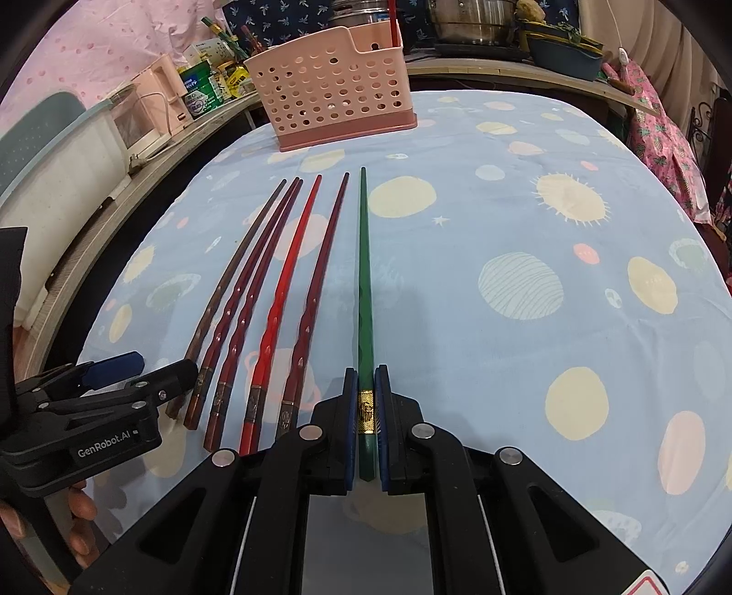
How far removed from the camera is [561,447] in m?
0.088

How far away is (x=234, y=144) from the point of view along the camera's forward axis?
1.424 ft

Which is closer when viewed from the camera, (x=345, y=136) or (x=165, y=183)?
(x=345, y=136)

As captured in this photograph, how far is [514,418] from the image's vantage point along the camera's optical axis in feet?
0.336

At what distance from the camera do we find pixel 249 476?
6.2 cm

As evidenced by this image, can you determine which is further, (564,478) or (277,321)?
(277,321)

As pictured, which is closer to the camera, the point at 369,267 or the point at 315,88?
the point at 369,267

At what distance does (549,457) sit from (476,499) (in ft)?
0.219

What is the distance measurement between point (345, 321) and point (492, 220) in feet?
0.380

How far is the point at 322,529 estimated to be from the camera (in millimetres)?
92

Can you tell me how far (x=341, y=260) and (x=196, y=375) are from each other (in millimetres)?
117

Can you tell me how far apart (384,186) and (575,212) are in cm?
15.2

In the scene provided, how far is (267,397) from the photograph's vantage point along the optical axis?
134 mm

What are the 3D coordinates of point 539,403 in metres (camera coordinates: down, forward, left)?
(0.042, 0.102, -0.074)

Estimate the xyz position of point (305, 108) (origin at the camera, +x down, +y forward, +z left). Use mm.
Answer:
(-239, 274, 76)

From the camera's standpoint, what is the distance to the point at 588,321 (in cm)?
11.5

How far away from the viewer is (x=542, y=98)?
32.7cm
